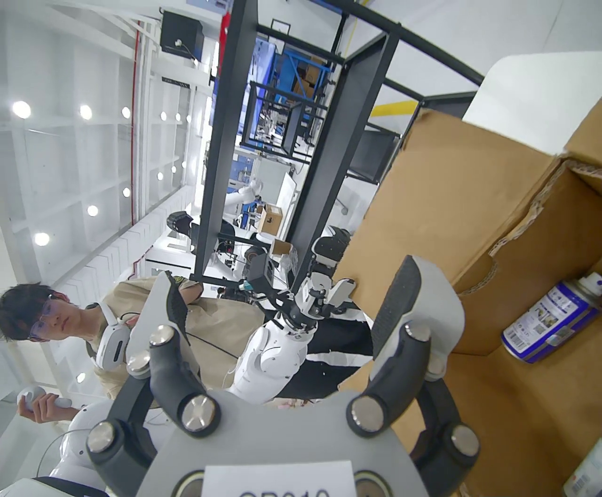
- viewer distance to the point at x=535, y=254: 0.191 meters.
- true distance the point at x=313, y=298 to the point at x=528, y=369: 0.283 meters.
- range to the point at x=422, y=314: 0.075 meters.
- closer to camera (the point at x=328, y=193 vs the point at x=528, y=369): The point at x=528, y=369.
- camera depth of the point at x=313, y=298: 0.371 meters.
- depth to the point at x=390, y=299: 0.097 meters.
